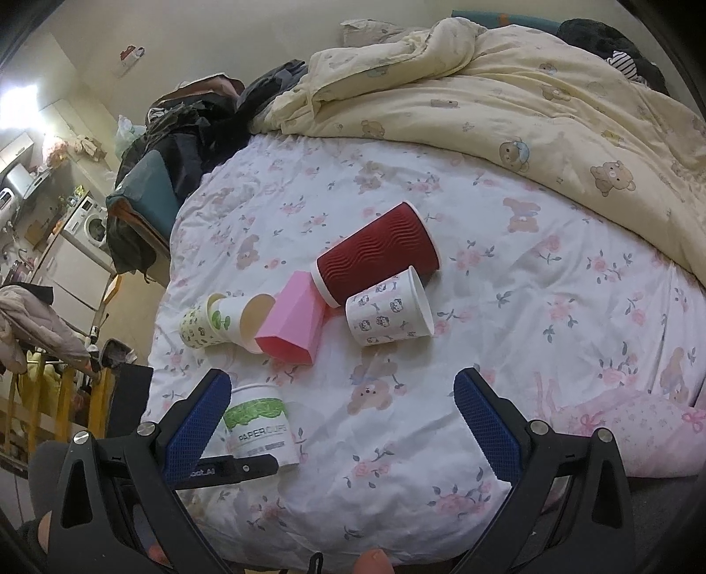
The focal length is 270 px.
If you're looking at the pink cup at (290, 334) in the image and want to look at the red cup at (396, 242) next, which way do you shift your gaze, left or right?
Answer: Right.
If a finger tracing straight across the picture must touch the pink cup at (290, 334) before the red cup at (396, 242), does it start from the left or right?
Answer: Left.
